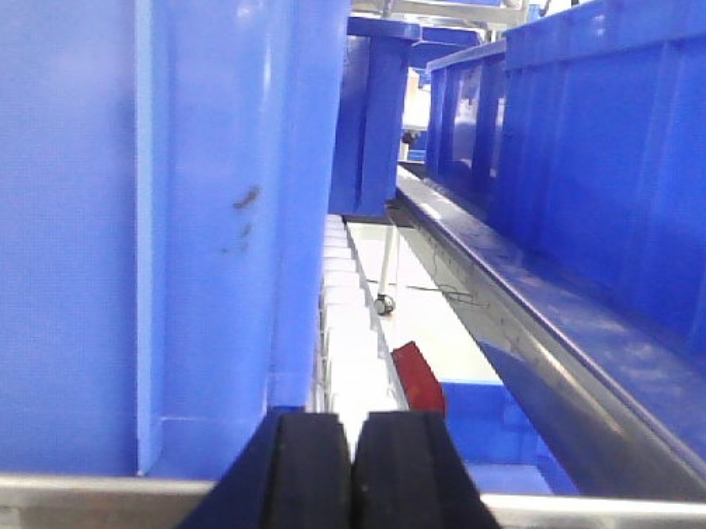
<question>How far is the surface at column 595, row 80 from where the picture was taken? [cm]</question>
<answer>The estimated depth of the surface at column 595, row 80 from the camera is 38.5 cm.</answer>
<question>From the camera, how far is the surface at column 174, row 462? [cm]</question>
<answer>The surface at column 174, row 462 appears at a camera distance of 19.5 cm.</answer>
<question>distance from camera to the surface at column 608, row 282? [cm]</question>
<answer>The estimated depth of the surface at column 608, row 282 from the camera is 36.1 cm.</answer>
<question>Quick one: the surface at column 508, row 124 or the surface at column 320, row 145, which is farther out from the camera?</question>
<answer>Given the surface at column 320, row 145 and the surface at column 508, row 124, the farther one from the lens is the surface at column 508, row 124.</answer>
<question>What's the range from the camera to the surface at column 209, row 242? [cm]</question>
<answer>The camera sees the surface at column 209, row 242 at a depth of 18.2 cm.</answer>
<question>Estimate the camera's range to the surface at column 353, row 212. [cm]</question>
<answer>The camera depth at the surface at column 353, row 212 is 67.2 cm.</answer>
